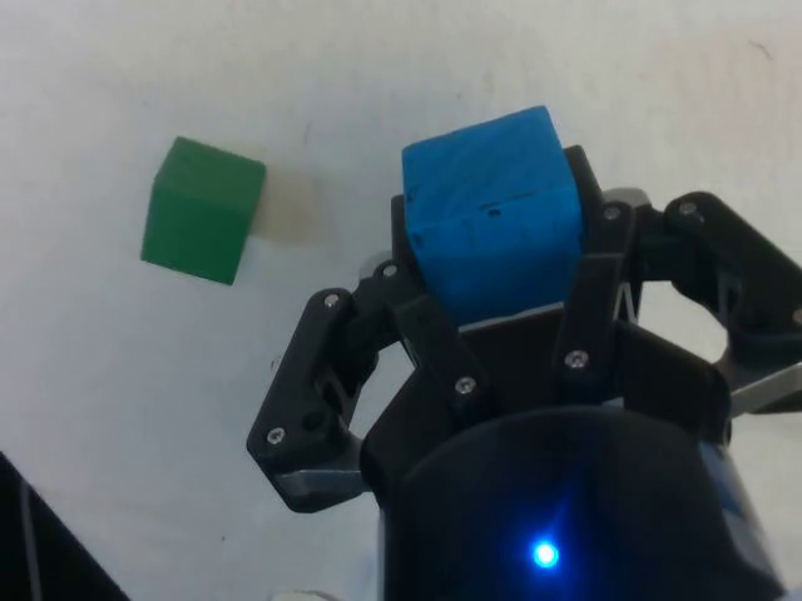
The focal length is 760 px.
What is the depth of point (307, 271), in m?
0.464
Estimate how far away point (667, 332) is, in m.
0.487
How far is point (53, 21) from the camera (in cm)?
37.2
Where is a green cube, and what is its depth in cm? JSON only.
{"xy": [207, 188], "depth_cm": 38.3}
